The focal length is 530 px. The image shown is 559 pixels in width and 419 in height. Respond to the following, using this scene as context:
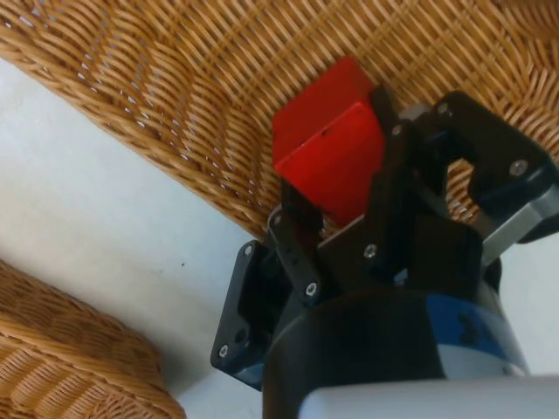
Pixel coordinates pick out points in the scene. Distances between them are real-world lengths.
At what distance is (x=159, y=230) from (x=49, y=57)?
0.16m

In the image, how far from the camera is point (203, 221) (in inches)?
13.99

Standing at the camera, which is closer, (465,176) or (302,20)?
(302,20)

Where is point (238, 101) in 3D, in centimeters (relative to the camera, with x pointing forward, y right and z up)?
(28.3, -2.3, 6.2)

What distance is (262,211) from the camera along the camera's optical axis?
10.79 inches

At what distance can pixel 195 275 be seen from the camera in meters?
0.39

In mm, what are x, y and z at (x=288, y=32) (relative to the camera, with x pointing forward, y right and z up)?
(262, 4, 92)

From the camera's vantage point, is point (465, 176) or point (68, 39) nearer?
point (68, 39)

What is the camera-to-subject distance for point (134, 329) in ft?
1.40

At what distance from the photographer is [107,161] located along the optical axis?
0.33 metres

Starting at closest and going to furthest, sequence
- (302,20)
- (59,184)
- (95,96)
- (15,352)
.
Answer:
(95,96) < (302,20) < (59,184) < (15,352)

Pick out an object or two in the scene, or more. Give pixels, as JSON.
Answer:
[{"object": "cube", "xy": [327, 144]}]

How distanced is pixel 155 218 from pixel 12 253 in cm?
10.8

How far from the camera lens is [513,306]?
41.3 centimetres

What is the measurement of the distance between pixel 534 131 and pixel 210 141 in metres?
0.17

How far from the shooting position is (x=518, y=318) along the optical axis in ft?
1.38

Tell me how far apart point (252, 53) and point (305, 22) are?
1.20 inches

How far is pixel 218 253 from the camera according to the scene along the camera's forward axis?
14.74 inches
